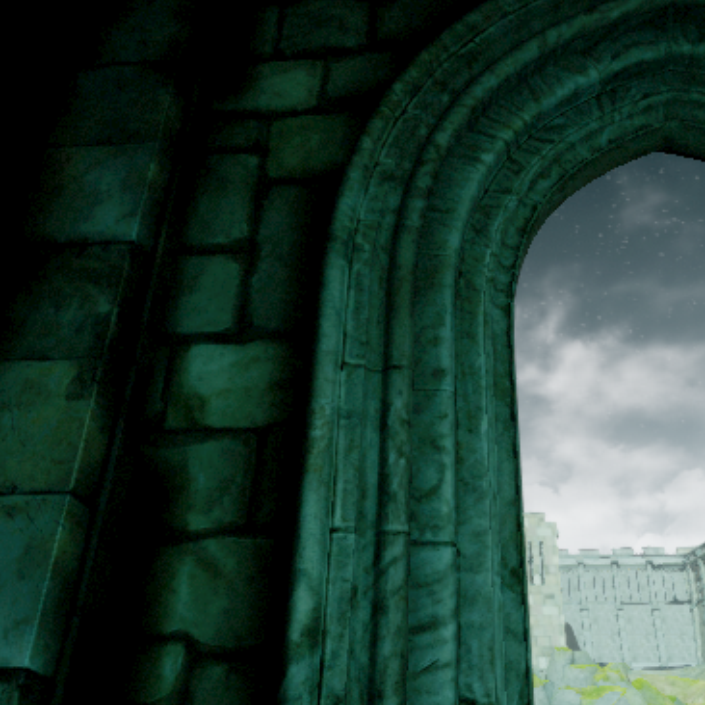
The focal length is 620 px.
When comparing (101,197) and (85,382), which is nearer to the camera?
(85,382)

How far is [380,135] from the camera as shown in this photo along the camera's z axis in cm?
195

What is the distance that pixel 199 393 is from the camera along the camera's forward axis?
165 centimetres

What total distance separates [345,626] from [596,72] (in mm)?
2026

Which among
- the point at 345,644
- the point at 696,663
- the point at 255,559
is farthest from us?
the point at 696,663

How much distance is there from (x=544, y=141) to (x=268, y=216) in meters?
1.03

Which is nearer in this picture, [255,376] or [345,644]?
[345,644]

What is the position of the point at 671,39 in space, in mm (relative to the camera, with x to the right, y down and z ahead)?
(1166, -1133, 2198)

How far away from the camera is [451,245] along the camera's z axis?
1926 millimetres

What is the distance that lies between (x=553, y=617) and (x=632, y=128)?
5517 cm

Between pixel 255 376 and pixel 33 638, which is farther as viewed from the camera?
pixel 255 376

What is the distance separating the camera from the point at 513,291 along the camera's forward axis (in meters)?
1.98

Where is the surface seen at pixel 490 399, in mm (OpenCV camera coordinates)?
(411, 141, 1766)

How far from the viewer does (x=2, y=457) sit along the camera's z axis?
4.91 ft

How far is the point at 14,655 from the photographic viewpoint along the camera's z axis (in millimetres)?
1268

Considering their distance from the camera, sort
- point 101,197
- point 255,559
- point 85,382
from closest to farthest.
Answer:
point 255,559 < point 85,382 < point 101,197

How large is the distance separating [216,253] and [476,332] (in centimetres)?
79

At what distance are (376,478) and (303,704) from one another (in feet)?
1.68

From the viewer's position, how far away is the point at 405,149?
1975 mm

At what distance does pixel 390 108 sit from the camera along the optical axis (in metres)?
1.99

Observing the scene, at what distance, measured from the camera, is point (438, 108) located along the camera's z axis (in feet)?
6.76

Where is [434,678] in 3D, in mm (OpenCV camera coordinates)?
(189, 746, 1336)

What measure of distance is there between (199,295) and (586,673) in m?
52.9
